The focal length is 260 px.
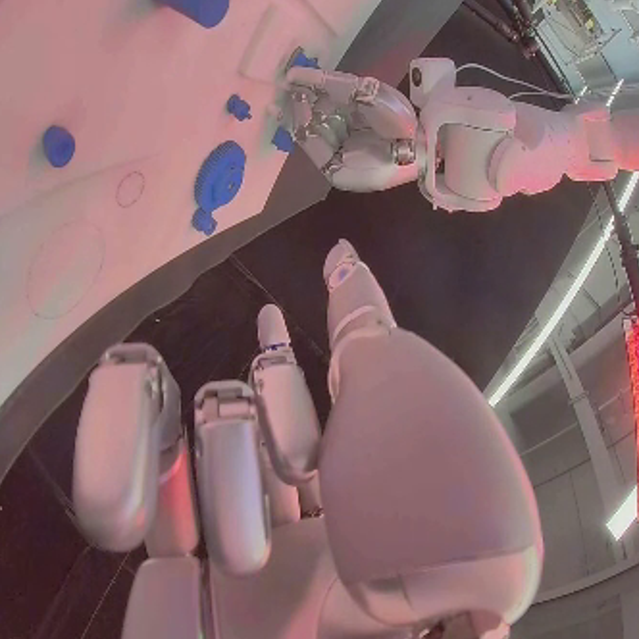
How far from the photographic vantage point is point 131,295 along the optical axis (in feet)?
0.736

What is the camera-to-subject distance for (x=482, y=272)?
103.0 cm

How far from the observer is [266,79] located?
0.646 feet

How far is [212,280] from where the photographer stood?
31.73 inches

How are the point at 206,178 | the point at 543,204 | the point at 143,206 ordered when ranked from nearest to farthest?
1. the point at 143,206
2. the point at 206,178
3. the point at 543,204

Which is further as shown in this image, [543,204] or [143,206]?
[543,204]

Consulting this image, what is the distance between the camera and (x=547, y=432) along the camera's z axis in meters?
1.937

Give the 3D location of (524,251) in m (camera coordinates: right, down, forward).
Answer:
(0.965, -0.295, 0.992)

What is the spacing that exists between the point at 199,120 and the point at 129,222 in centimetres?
8.2

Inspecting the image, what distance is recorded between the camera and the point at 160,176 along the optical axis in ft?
0.573

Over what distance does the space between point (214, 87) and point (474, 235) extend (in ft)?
3.707

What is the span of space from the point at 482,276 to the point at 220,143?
1.161 metres

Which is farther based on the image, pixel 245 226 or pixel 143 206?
pixel 245 226

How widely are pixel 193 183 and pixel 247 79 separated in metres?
0.088

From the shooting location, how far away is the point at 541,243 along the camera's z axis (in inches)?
38.41

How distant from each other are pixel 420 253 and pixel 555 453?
97.02 inches

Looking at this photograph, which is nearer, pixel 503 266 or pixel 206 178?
pixel 206 178

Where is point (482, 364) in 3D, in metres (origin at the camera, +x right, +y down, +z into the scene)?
(0.817, 0.166, 1.135)

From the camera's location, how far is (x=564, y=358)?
1.872 meters

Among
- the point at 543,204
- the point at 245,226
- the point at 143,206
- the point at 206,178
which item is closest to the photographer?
the point at 143,206

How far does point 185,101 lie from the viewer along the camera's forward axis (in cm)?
14.9

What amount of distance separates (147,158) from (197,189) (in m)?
0.072

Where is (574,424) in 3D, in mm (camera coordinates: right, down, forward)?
(2494, 743, 1669)
